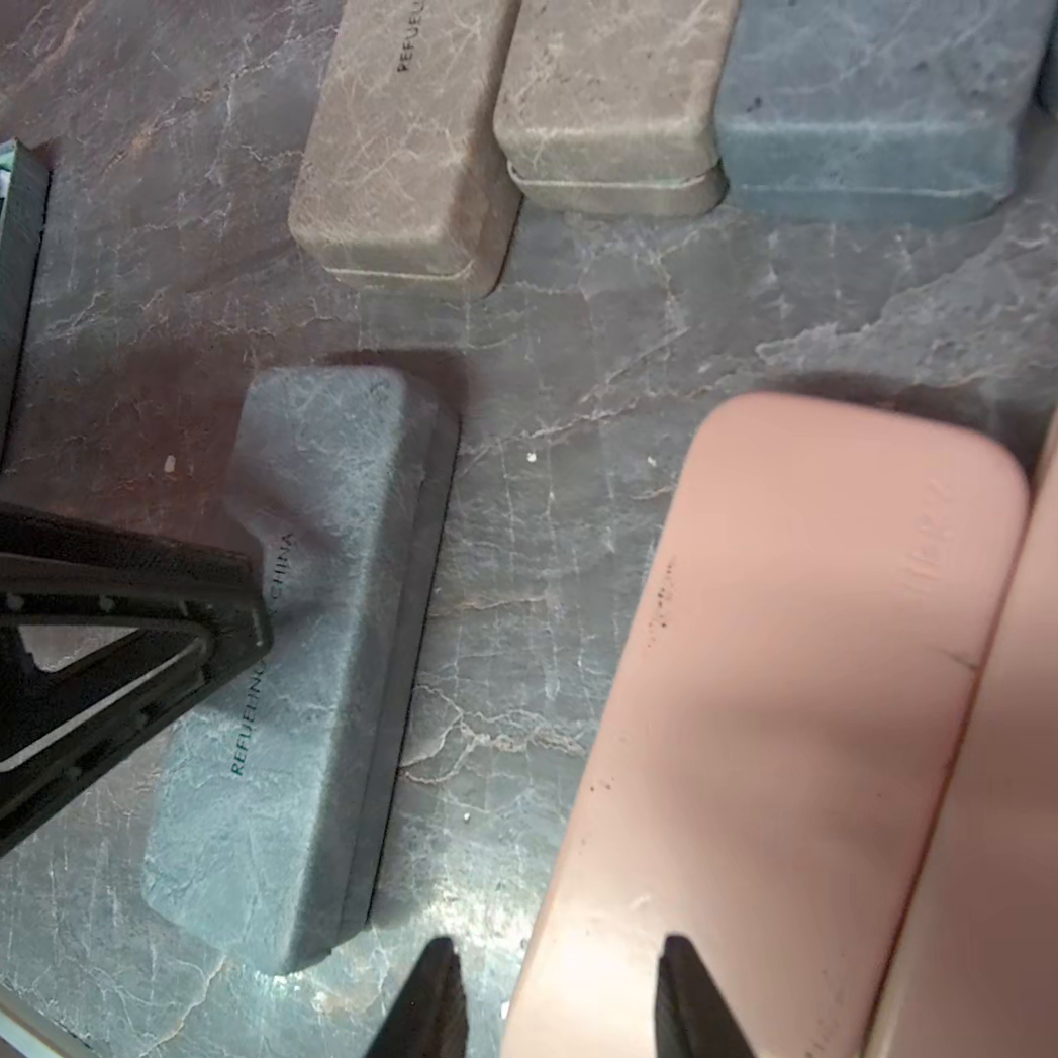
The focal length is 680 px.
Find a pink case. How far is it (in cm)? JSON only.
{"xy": [845, 519], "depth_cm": 14.0}
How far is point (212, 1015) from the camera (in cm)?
23.4
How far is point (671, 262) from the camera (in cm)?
19.8
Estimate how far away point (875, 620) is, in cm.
13.5
